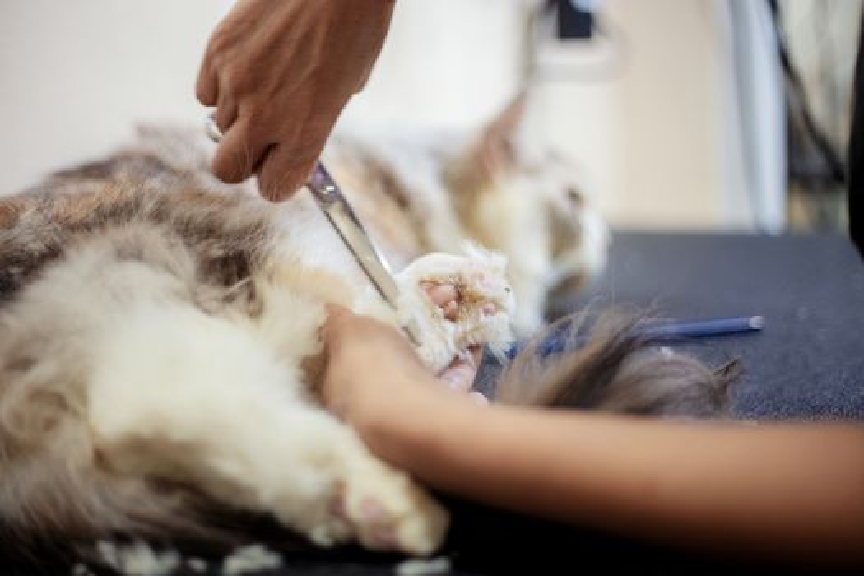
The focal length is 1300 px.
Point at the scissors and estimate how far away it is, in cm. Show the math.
Pixel: (346, 232)
Edge pixels: (211, 114), (420, 343)
Span in pixels = sqrt((420 - 211)^2 + (343 - 114)^2) = 310 px
True span ≈ 15.0 cm
Distance from the camera = focal length * true span / span in pixels = 1300 * 15.0 / 310 = 62.9 cm
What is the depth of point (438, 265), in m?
0.628
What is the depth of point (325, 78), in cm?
62.3
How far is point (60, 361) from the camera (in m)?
0.542
